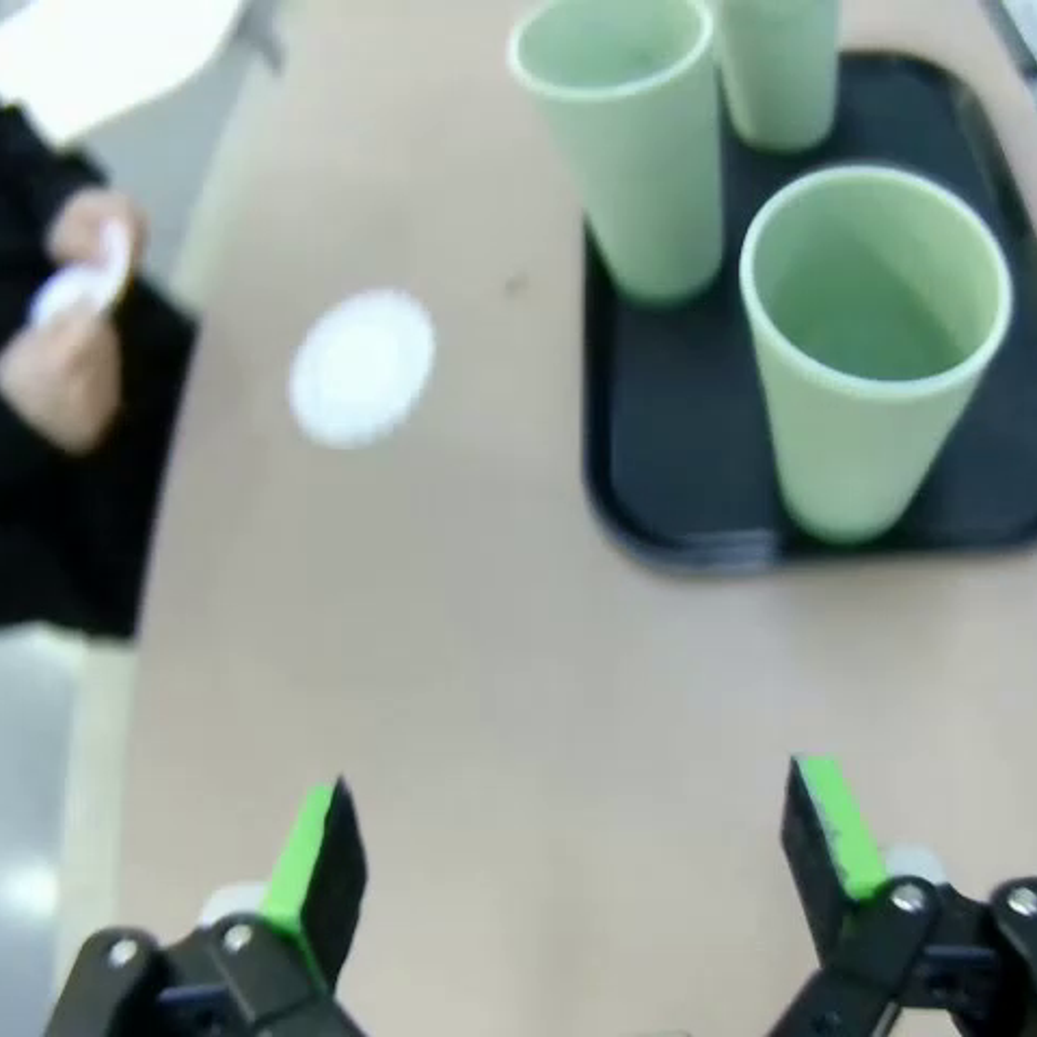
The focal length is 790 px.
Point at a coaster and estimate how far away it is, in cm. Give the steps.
Location: (359, 368)
Opposite edges: (313, 441), (410, 295)
Apparent span = √((410 - 313)² + (441 - 295)²) = 175 px
Real span ≈ 11.0 cm
Depth = focal length × real span / apparent span = 790 × 11.0 / 175 = 49.7 cm
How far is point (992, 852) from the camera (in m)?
0.28
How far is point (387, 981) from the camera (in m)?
0.35
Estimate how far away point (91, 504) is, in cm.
58.6
